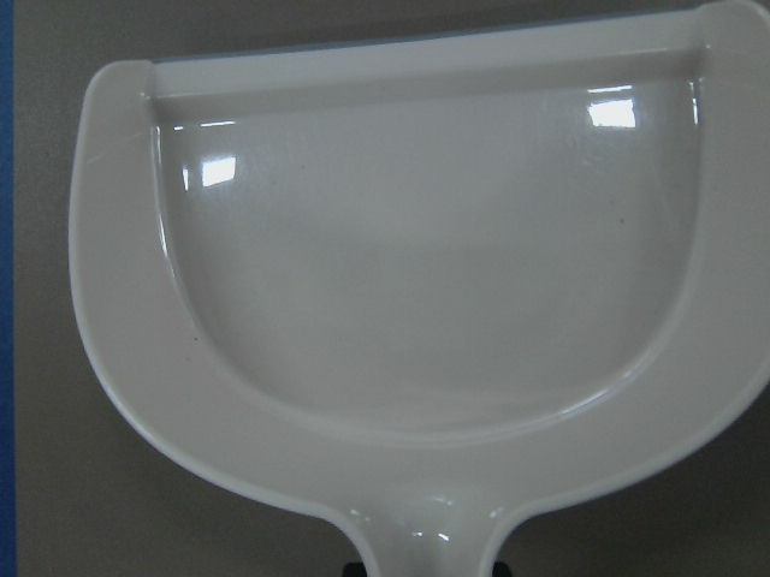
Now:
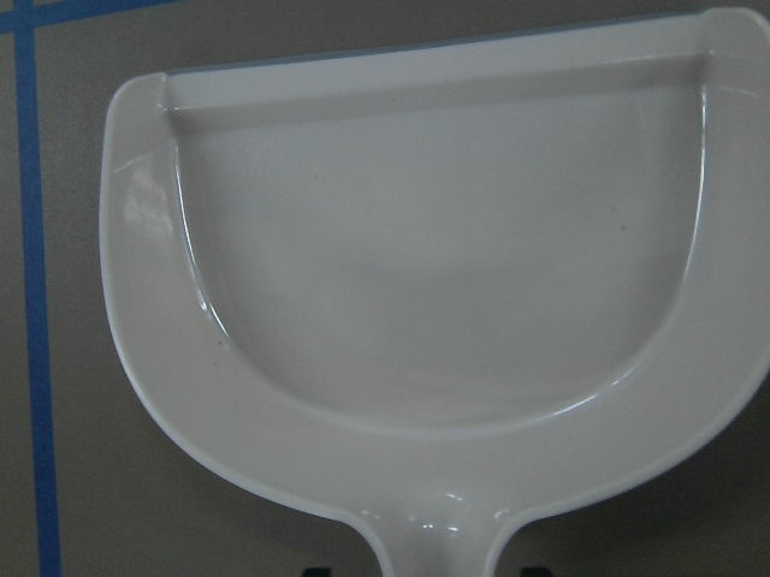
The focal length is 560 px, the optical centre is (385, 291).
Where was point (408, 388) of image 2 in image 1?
[372, 354]
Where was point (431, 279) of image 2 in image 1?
[397, 250]
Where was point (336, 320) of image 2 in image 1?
[304, 287]
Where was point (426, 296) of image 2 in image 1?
[392, 266]
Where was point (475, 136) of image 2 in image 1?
[444, 116]
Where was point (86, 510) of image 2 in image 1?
[45, 471]
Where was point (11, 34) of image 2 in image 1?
out of view
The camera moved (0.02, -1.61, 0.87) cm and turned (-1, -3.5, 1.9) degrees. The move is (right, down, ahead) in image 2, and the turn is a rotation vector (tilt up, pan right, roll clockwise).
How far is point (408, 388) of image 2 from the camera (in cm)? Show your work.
Match in image 1: (372, 354)
Lens distortion: small
Without the rotation = (372, 354) rotated by (1, 3.5, -1.9) degrees = (408, 344)
Disparity in y = 344 - 388 = -44 px
Pixels from centre = 344 - 291 = 53 px
Depth = (focal length * move down - pixels from centre * move ahead) / disparity = (560 * (-1.61) - 53 * 0.87) / (-44) = (-901.6 - 46.11) / (-44) = -947.71 / (-44) = 21.5 cm
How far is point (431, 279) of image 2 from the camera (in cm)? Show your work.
Match in image 1: (397, 250)
Lens distortion: small
Without the rotation = (397, 250) rotated by (1, 3.5, -1.9) degrees = (430, 239)
Disparity in y = 239 - 279 = -40 px
Pixels from centre = 239 - 291 = -52 px
Depth = (focal length * move down - pixels from centre * move ahead) / disparity = (560 * (-1.61) - (-52) * 0.87) / (-40) = (-901.6 - (-45.24)) / (-40) = -856.36 / (-40) = 21.4 cm
